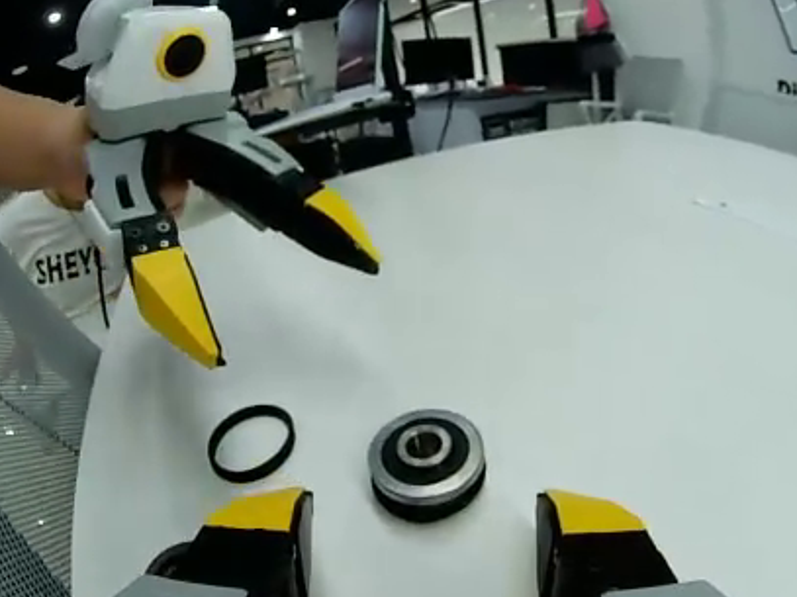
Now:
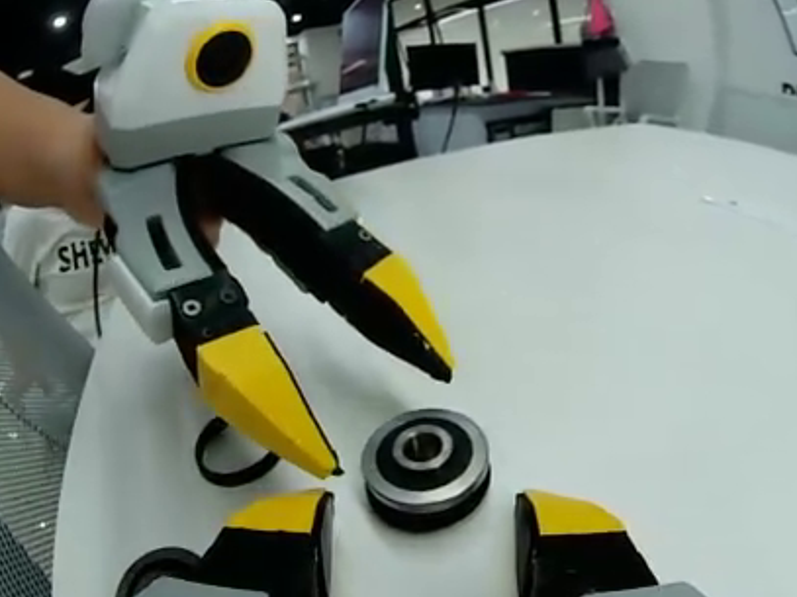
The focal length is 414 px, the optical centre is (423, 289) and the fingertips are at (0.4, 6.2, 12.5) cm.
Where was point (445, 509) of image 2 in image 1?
[444, 502]
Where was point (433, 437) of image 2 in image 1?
[433, 436]
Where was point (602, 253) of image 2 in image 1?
[593, 254]
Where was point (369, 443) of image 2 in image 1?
[374, 441]
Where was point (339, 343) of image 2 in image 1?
[341, 342]
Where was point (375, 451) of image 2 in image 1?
[379, 448]
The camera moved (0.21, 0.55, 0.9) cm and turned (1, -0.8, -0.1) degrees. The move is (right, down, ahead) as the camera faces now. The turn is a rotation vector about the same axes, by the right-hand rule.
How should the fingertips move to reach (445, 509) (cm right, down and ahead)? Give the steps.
In image 1: (444, 502)
Lens distortion: too large to triangulate
Depth by eye ≈ 11.3 cm
Right of the camera ≈ 0.7 cm
Down from the camera ≈ 6.7 cm
Offset = (right, down, depth) - fingertips = (0.7, 6.7, 11.3) - (0.4, 6.2, 12.5) = (0.3, 0.5, -1.2) cm
If I closed now, would that point be between the fingertips? yes
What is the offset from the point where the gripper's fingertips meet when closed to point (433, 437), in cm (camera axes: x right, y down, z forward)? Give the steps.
In image 1: (433, 436)
Lens distortion: small
Without the rotation = (433, 436) rotated by (-1, 0.8, 0.1) degrees = (439, 444)
Disparity in y = 444 - 437 = 7 px, too small to triangulate
Depth by eye ≈ 13.2 cm
Right of the camera ≈ 0.3 cm
Down from the camera ≈ 4.9 cm
Offset = (right, down, depth) - fingertips = (0.3, 4.9, 13.2) - (0.4, 6.2, 12.5) = (-0.1, -1.3, 0.7) cm
If I closed now, would that point be between the fingertips? maybe
